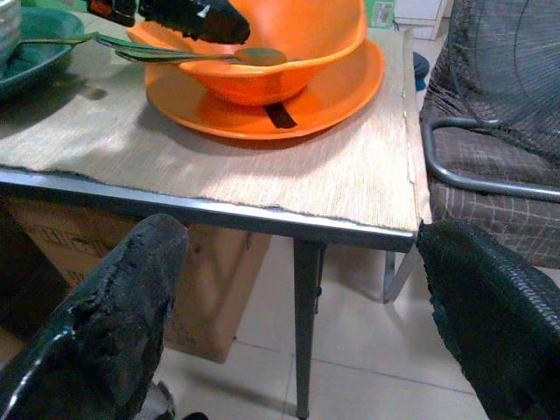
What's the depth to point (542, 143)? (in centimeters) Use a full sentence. The camera is separated from point (542, 143) by 62.4 cm.
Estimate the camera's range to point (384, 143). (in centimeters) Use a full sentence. The camera sees point (384, 143) at a depth of 26.7 cm.
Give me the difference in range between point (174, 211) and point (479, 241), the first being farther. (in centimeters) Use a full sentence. Point (174, 211) is farther from the camera than point (479, 241) by 15.4 cm.
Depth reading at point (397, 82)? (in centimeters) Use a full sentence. Point (397, 82) sits 33.6 cm from the camera.
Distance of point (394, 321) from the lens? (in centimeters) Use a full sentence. Looking through the camera, point (394, 321) is about 85.0 cm away.
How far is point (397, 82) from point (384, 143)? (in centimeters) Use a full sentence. Point (397, 82) and point (384, 143) are 10.5 cm apart.
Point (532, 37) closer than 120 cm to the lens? yes
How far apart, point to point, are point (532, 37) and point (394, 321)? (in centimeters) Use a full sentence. The Euclidean distance from point (532, 37) to point (394, 321) measures 63.0 cm.
